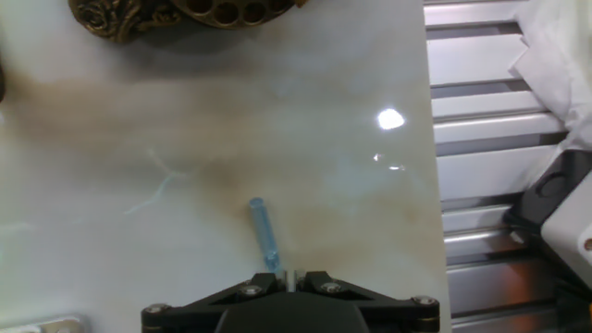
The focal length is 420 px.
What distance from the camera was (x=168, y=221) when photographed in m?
0.269

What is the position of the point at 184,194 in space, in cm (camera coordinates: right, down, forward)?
(-7.4, 2.1, 27.0)

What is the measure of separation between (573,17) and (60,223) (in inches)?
14.46

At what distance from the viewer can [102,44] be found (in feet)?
0.849

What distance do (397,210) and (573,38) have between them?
172 millimetres

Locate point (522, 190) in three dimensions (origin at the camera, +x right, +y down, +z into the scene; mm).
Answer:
(160, 20, 300)

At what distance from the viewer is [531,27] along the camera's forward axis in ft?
0.957

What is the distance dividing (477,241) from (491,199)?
32mm

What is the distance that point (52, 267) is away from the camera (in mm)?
262

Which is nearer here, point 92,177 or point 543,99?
point 92,177

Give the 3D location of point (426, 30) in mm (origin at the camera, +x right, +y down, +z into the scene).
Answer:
(87, -90, 285)

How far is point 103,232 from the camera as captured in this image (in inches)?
10.43

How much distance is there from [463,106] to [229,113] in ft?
0.528

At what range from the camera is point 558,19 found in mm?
291

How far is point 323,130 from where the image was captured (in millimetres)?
279

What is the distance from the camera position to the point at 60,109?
258 millimetres

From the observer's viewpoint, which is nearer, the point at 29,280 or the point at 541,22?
the point at 29,280

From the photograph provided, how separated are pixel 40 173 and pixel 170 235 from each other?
0.087 metres

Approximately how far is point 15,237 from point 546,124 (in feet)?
1.185

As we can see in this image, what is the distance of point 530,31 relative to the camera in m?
0.292

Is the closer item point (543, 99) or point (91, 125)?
point (91, 125)
